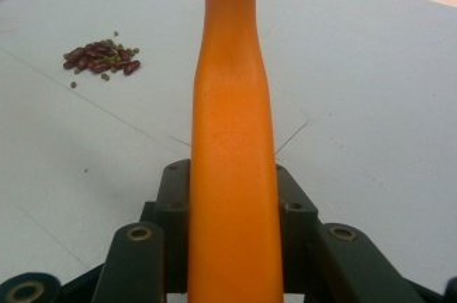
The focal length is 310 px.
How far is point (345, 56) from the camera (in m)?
0.265
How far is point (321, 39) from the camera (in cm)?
28.0
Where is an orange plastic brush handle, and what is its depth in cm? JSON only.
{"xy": [235, 263], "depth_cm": 7.1}
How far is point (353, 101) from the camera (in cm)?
23.6
